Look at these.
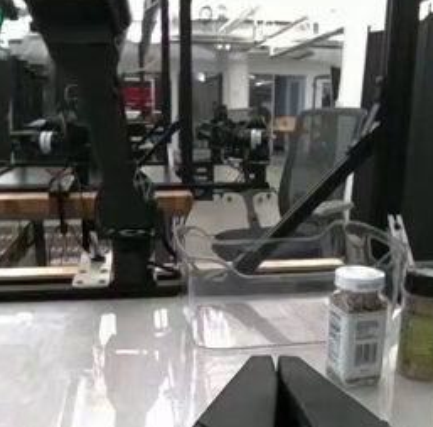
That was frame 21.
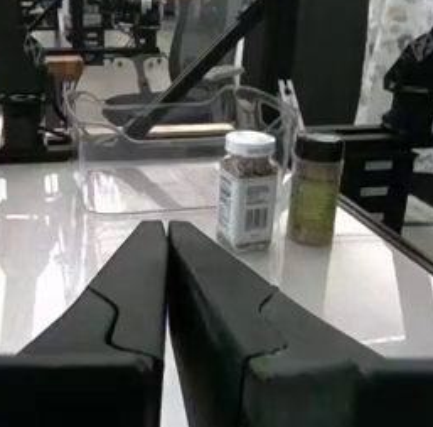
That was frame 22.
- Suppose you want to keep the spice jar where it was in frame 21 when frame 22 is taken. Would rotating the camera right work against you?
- yes
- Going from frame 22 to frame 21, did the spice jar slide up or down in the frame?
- down
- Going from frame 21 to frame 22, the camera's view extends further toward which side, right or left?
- right
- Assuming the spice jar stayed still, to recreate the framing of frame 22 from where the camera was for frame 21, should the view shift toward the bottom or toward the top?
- toward the bottom
